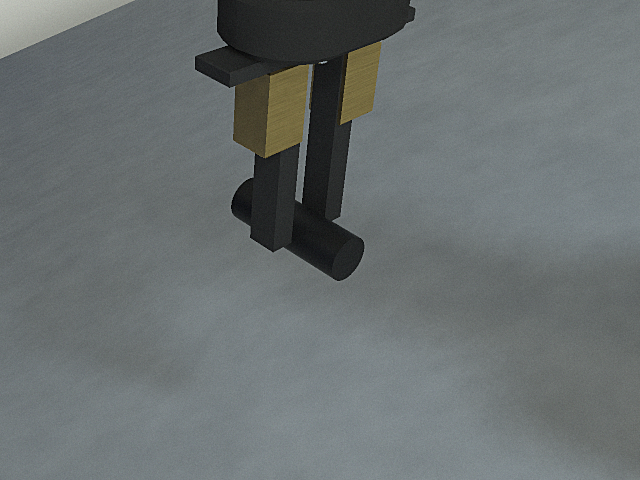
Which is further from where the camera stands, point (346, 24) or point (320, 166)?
point (320, 166)

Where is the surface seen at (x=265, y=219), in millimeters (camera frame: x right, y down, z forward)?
(-23, -9, 401)

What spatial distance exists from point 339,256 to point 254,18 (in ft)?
0.377

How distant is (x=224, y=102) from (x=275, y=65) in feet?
4.078

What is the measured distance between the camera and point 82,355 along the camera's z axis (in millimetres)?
857

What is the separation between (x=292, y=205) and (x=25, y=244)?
0.964 metres

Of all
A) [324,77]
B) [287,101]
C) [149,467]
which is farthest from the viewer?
[149,467]

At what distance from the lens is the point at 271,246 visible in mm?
405

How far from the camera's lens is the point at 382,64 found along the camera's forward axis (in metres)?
1.364

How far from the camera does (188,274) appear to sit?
930 millimetres

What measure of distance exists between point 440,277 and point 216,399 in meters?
0.190

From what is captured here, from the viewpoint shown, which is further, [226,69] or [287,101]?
[287,101]

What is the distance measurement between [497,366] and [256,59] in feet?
1.006

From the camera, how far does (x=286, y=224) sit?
40.4 cm

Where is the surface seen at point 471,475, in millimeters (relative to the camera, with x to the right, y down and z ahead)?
(80, 125, 498)

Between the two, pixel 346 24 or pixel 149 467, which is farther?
pixel 149 467

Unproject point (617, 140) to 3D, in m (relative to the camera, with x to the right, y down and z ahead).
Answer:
(0.253, -0.085, 0.800)

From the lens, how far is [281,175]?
15.14 inches

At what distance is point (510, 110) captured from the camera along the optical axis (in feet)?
3.192

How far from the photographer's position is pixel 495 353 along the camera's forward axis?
0.591m

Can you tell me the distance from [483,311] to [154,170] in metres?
0.809

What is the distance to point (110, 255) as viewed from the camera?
1.086m

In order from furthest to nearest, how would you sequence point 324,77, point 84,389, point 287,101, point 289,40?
point 84,389 → point 324,77 → point 287,101 → point 289,40
